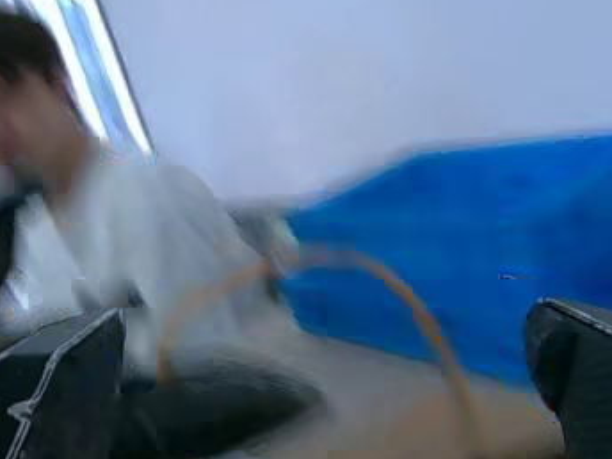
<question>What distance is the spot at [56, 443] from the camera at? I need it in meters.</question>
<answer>The spot at [56, 443] sits about 0.071 meters away.</answer>
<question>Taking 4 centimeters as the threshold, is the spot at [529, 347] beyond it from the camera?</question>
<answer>Yes</answer>
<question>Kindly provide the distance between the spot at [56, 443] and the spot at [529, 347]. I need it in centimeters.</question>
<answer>Estimated: 6.8 centimeters.</answer>
